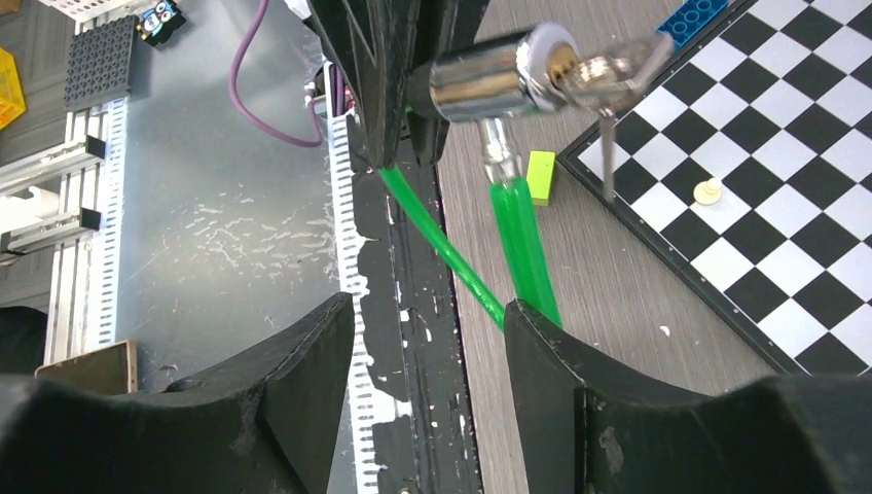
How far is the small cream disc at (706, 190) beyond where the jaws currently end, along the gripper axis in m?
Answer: About 0.208 meters
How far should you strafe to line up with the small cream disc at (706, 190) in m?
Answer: 0.242 meters right
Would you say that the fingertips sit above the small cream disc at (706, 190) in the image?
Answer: No
